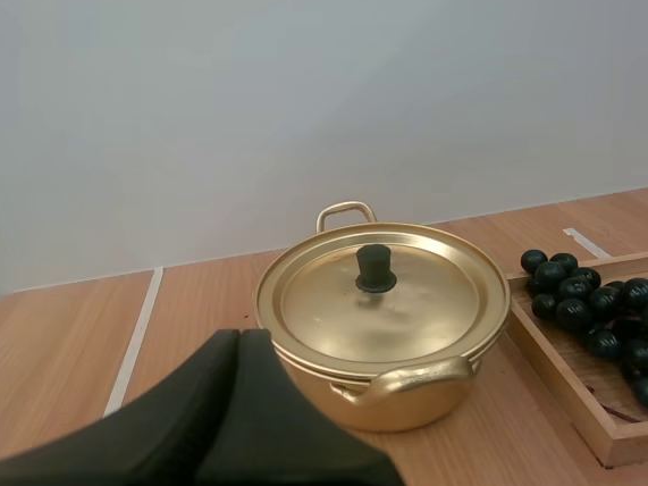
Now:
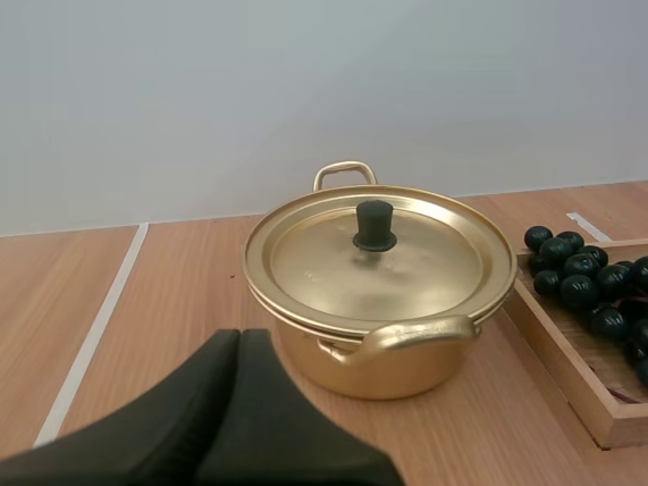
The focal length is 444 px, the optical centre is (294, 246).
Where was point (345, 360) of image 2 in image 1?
[356, 401]
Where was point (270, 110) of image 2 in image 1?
[271, 154]
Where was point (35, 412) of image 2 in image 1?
hidden
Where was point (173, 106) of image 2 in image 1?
[179, 158]
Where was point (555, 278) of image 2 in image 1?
[552, 302]
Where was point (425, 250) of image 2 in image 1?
[423, 287]
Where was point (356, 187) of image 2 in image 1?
[357, 226]
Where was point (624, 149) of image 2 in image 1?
[614, 161]
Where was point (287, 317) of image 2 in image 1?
[300, 364]
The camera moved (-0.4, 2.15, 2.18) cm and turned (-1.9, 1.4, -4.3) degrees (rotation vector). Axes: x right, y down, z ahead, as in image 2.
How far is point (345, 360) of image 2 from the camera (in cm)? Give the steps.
In image 1: (356, 401)
Lens distortion: small
Without the rotation = (356, 401) rotated by (1.9, -1.4, 4.3) degrees = (333, 388)
Disparity in y = 388 - 360 = 28 px
Pixels from centre = 388 - 246 = 142 px
Depth = (focal length * move down - pixels from centre * move ahead) / disparity = (444 * 2.15 - 142 * 2.18) / 28 = (954.6 - 309.56) / 28 = 645.04 / 28 = 23.0 cm
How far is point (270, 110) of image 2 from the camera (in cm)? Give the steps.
In image 1: (271, 154)
Lens distortion: small
Without the rotation = (271, 154) rotated by (1.9, -1.4, 4.3) degrees = (267, 137)
Disparity in y = 137 - 110 = 27 px
Pixels from centre = 137 - 246 = -109 px
Depth = (focal length * move down - pixels from centre * move ahead) / disparity = (444 * 2.15 - (-109) * 2.18) / 27 = (954.6 - (-237.62)) / 27 = 1192.22 / 27 = 44.2 cm
